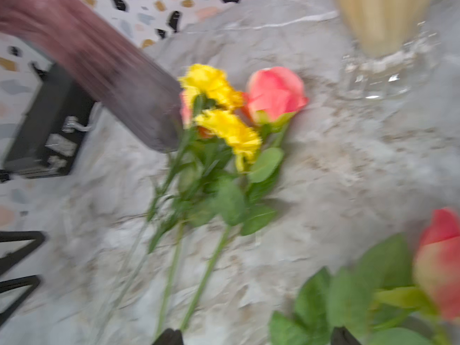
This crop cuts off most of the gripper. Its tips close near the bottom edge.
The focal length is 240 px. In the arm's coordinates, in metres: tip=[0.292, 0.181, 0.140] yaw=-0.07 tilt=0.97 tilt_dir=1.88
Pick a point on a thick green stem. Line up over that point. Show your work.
Thick green stem: pixel (224, 236)
Going straight down, the gripper lands at: (328, 329)
Gap right in the picture ≈ -0.107 m
Gap up in the picture ≈ 0.088 m
Picture right, in the arm's axes = (cos(yaw), sin(yaw)) = (cos(-0.07), sin(-0.07)) = (0.998, -0.070)
Picture up, in the arm's axes = (-sin(yaw), cos(yaw)) = (0.070, 0.998)
Move = gap right · picture right + gap up · picture up = -0.107 · (0.998, -0.070) + 0.088 · (0.070, 0.998) = (-0.101, 0.095) m
Target = tip + move = (0.292, 0.181) + (-0.101, 0.095) = (0.191, 0.276) m
Length of the move = √((-0.101)² + 0.095²) = 0.139 m
Already lined up (within 0.02 m)? 0.139 ≥ 0.02, so no
